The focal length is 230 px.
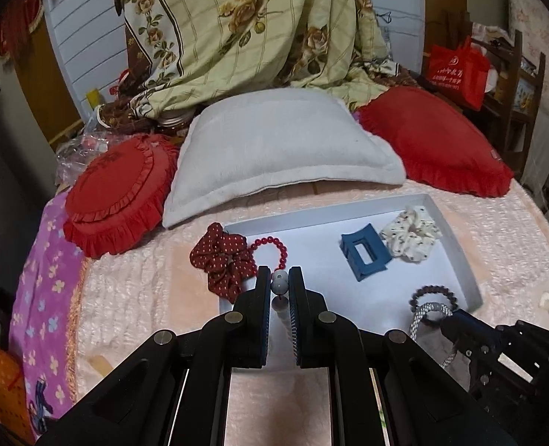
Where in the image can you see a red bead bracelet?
[278,245]

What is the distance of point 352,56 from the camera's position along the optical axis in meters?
0.706

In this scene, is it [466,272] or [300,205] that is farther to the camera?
[300,205]

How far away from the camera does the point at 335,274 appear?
29.4cm

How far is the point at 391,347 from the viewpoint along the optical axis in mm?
59

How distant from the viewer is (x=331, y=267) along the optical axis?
300 mm

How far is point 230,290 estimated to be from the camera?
0.261 meters

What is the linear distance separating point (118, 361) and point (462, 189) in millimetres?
676

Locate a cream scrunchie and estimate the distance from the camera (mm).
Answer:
[410,235], 275 mm

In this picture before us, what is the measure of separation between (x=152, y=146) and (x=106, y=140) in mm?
378

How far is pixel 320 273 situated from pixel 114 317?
0.336m

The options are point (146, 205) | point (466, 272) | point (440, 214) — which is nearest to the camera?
point (466, 272)

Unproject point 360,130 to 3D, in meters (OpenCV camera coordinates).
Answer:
(0.153, -0.164, 0.365)

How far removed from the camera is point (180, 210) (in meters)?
0.364

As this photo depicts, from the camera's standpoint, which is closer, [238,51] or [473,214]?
[473,214]

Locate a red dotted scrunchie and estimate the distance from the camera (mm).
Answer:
(223, 263), 262 mm

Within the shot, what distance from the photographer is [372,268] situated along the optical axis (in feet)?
0.867

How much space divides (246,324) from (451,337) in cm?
15.7

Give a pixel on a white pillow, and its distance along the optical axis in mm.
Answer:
(280,148), 339 mm

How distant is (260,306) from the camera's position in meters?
0.090

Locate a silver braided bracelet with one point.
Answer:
(420, 317)

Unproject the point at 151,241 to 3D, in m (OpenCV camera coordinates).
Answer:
(-0.219, 0.033, 0.366)

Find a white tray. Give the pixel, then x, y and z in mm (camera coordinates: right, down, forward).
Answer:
[459,253], at (271, 46, 254)
